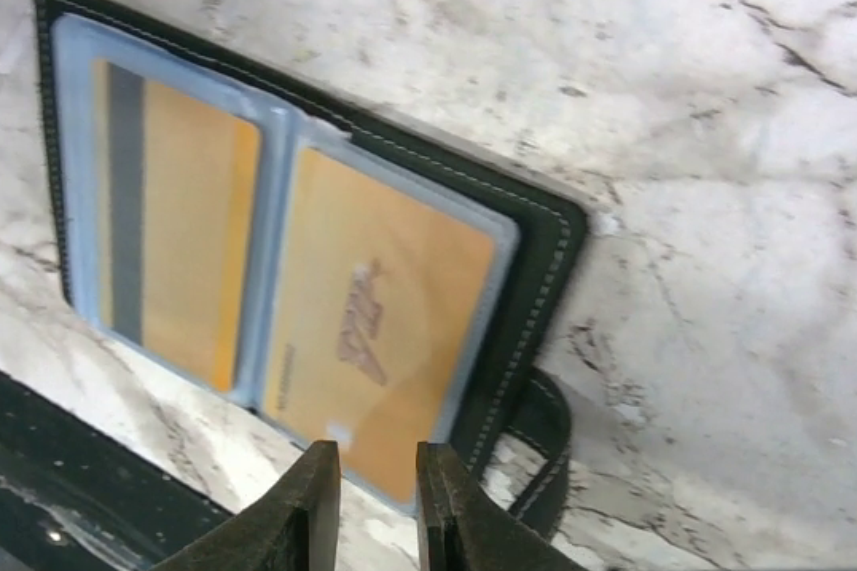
From fingertips to the card seen at [389, 260], what's the distance? In cm, please. Roughly is fine. Digits only.
Answer:
5
